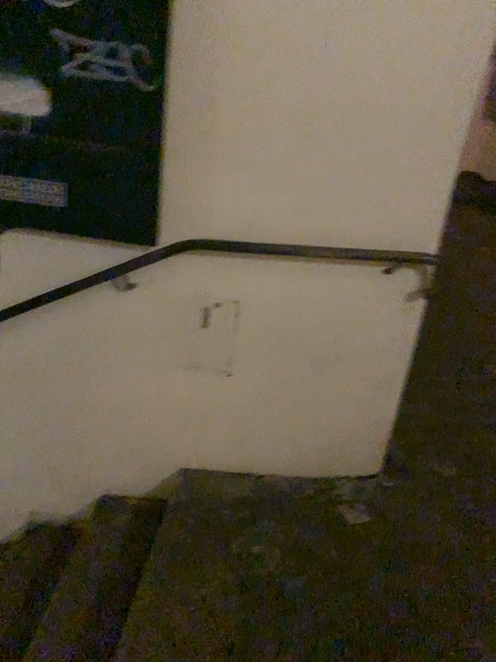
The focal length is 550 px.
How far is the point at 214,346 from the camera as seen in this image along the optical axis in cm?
185

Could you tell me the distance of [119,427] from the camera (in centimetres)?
201

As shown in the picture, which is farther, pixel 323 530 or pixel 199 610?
pixel 323 530

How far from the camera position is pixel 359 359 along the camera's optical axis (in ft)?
6.05

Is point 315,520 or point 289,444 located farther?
point 289,444

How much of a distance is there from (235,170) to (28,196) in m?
0.61

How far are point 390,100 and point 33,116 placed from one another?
0.98m

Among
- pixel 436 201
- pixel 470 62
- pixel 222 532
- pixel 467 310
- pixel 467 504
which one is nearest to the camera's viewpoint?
pixel 470 62

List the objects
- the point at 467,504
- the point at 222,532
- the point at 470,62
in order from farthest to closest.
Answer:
the point at 467,504
the point at 222,532
the point at 470,62

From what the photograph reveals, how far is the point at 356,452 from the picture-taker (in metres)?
1.99

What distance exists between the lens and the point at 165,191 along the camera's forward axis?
160cm

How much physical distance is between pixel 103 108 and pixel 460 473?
178cm

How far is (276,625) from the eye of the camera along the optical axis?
1483mm

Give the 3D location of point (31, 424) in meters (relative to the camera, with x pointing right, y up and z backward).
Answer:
(-0.80, -0.37, -2.03)

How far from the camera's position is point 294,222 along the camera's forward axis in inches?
65.7

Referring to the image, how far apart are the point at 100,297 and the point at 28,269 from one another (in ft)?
0.80

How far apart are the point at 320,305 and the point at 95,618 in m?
1.17

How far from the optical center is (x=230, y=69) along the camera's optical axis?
1492mm

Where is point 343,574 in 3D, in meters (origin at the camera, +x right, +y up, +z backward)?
(0.29, -0.75, -1.64)

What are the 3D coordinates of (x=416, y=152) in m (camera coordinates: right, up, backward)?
(0.48, 0.49, -1.55)

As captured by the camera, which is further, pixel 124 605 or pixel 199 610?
pixel 124 605

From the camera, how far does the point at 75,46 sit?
1440 millimetres

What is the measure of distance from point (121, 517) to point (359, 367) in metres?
1.01
